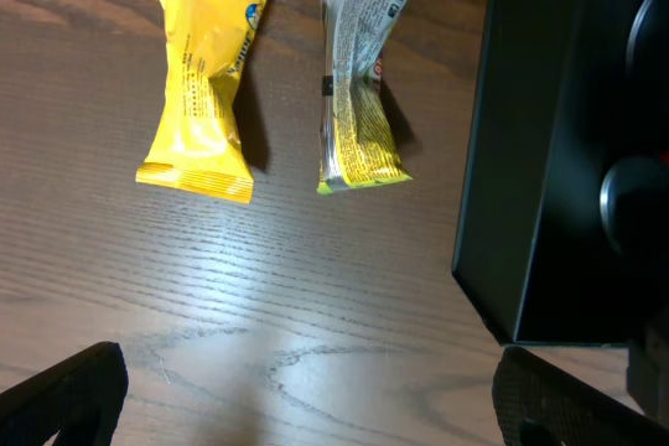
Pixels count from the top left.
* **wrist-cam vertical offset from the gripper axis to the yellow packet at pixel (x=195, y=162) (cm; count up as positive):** 0.7
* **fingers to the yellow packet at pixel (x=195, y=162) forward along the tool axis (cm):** 13.7
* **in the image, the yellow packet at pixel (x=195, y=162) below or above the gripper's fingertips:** above
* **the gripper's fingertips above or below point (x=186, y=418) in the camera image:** above
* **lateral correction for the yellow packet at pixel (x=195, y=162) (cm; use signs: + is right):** -5.9
